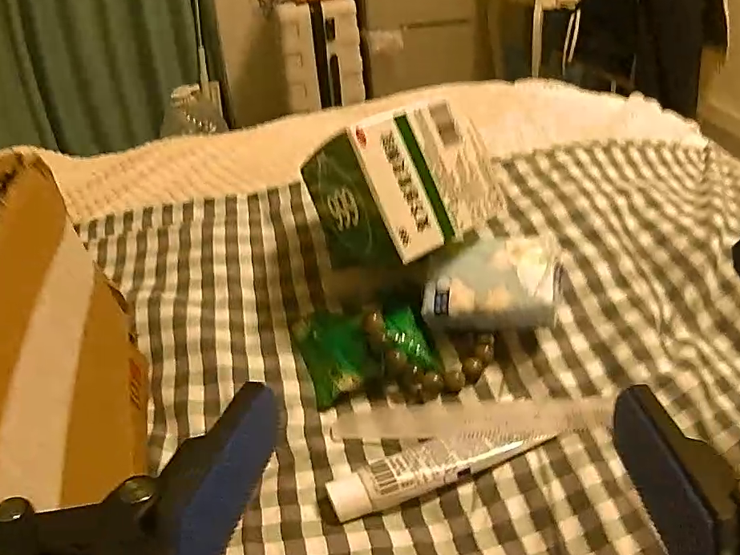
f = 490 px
What's the physical length of the carton at (407,180)? I need it in mm. No need to be exact.
In real life, the carton at (407,180) is about 111 mm long.
Which one is more distant from the lens: the carton at (407,180) or the tube?
When the carton at (407,180) and the tube are compared by camera distance, the farther is the carton.
30 mm of clearance, enough for the carton at (407,180)? (yes/no)
no
